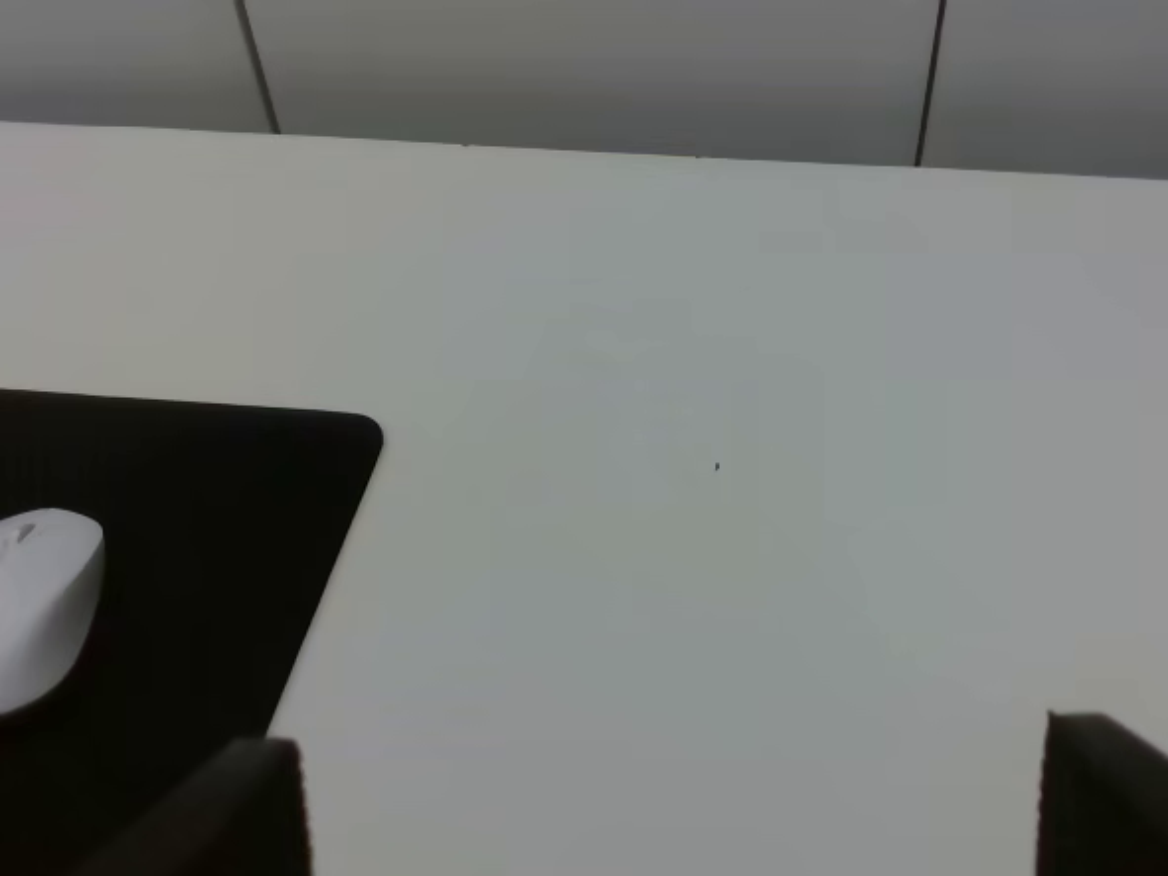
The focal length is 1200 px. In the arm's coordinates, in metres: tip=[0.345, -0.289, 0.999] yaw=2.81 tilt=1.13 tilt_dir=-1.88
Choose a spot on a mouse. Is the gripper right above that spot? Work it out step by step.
Mouse: pixel (40, 604)
Going straight down, the gripper lands: below the image
Error right in the image: about -0.217 m
Error up in the image: about 0.203 m
Image right, in the arm's axes = (cos(yaw), sin(yaw)) = (cos(2.81), sin(2.81)) = (-0.946, 0.326)
Image up, in the arm's axes = (-sin(yaw), cos(yaw)) = (-0.326, -0.946)
Move = error right * image right + error up * image up = -0.217 * (-0.946, 0.326) + 0.203 * (-0.326, -0.946) = (0.139, -0.263) m
Goal = tip + move = (0.345, -0.289) + (0.139, -0.263) = (0.484, -0.552) m
Length of the move = sqrt(0.139^2 + (-0.263)^2) = 0.297 m
Lined up (within 0.02 m)? 0.297 >= 0.02, so no
